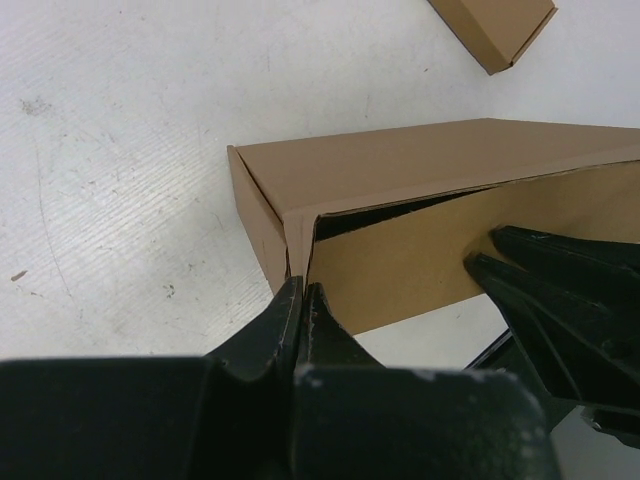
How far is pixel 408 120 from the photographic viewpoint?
1.268 feet

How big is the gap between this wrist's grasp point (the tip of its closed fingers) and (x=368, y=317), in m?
0.06

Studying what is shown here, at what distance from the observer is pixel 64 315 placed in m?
0.31

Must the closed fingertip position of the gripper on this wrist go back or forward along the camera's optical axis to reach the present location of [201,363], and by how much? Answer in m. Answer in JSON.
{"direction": "back", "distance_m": 0.114}

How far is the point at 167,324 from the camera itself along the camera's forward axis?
339 mm

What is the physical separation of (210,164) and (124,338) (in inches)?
6.46

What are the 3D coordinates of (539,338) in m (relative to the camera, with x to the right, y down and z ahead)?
(0.111, 0.047, 0.195)

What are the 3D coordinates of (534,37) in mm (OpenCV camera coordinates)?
(218, -208, 391)

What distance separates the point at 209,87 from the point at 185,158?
0.06m

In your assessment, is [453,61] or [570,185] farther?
[453,61]

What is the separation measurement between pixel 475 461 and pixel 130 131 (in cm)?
34.6

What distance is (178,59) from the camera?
31.9 cm

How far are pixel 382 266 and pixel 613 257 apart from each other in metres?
0.10

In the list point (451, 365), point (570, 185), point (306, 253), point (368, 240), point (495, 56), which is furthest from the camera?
point (451, 365)

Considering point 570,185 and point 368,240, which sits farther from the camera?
point 570,185

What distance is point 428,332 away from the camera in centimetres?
42.0

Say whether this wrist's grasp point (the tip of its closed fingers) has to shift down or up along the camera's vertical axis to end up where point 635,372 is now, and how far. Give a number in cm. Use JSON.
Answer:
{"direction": "down", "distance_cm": 3.0}

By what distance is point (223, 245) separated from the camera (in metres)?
0.35

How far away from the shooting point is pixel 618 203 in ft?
0.73

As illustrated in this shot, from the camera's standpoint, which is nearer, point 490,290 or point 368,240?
point 368,240

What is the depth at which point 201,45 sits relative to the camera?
324mm

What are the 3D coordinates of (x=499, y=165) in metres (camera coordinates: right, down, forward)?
(0.092, -0.040, 0.199)

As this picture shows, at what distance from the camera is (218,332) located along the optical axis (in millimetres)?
353

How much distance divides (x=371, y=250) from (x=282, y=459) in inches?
4.90

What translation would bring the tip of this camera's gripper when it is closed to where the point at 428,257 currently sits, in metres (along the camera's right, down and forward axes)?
(0.062, -0.010, 0.052)

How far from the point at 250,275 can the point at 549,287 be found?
0.797 feet

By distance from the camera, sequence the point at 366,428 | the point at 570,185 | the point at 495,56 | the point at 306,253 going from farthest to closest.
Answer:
the point at 495,56
the point at 570,185
the point at 306,253
the point at 366,428
